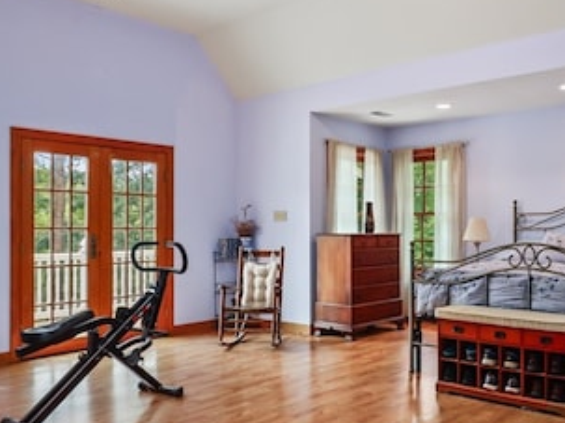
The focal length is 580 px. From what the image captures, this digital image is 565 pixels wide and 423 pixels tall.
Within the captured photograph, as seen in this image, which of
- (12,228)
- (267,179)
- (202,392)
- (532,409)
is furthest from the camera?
(267,179)

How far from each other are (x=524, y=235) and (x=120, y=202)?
14.9ft

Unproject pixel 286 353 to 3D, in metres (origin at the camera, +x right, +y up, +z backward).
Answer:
(0.07, -1.38, -5.81)

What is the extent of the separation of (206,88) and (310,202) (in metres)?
1.91

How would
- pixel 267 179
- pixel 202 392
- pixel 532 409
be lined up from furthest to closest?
1. pixel 267 179
2. pixel 202 392
3. pixel 532 409

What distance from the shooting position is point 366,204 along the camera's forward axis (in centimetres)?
755

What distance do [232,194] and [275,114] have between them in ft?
3.78

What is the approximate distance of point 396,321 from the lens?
7.14 meters

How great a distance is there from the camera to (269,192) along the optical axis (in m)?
7.21

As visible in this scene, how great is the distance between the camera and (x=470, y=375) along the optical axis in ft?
13.5

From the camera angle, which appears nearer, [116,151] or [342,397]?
[342,397]

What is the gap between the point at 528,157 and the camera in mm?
6524

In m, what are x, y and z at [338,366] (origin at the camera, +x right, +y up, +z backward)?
(0.51, -1.36, -5.18)

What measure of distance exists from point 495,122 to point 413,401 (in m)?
4.09

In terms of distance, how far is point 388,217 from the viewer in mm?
7944

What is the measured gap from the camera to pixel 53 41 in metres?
5.99

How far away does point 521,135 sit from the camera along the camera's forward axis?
6.60 meters

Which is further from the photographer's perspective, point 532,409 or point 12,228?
point 12,228

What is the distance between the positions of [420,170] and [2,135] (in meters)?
4.76

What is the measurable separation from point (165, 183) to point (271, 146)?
1321mm

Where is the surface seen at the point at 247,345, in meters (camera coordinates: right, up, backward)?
(-0.33, -1.38, -6.19)

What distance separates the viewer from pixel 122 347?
4.44m

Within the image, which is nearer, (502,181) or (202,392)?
(202,392)
